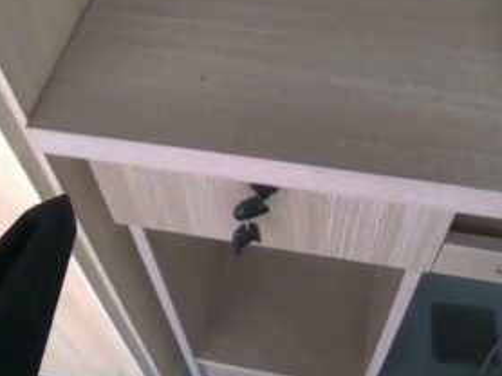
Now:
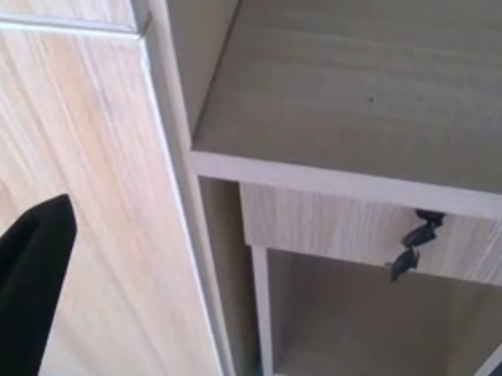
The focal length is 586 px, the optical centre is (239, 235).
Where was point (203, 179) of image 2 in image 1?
[52, 157]
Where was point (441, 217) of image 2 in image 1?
[273, 191]
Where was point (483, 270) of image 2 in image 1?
[333, 244]
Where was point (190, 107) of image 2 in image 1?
[20, 85]
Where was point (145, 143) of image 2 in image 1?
out of view
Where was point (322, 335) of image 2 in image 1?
[245, 321]
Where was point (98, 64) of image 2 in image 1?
out of view
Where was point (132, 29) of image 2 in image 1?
out of view
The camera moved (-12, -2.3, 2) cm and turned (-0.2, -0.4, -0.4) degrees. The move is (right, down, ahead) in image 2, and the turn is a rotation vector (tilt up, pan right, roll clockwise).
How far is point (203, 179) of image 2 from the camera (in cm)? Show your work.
Same point in image 1: (52, 157)
Lens distortion: small
With the camera's turn undone = (52, 157) rotated by (0.2, 0.4, 0.4) degrees = (57, 154)
Disparity in x = 57 - 203 = -146 px
Pixels from centre = 57 - 239 = -182 px
Depth = (focal length × move right - pixels from centre × move ahead) / disparity = (586 × (-12) - (-182) × 2) / (-146) = (-7032 - (-364)) / (-146) = -6668 / (-146) = 45.7 cm
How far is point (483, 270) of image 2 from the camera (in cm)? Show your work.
Same point in image 1: (333, 244)
Lens distortion: small
With the camera's turn undone = (333, 244) rotated by (0.2, 0.4, 0.4) degrees = (337, 243)
Disparity in x = 337 - 483 = -146 px
Pixels from centre = 337 - 239 = 98 px
Depth = (focal length × move right - pixels from centre × move ahead) / disparity = (586 × (-12) - 98 × 2) / (-146) = (-7032 - 196) / (-146) = -7228 / (-146) = 49.5 cm
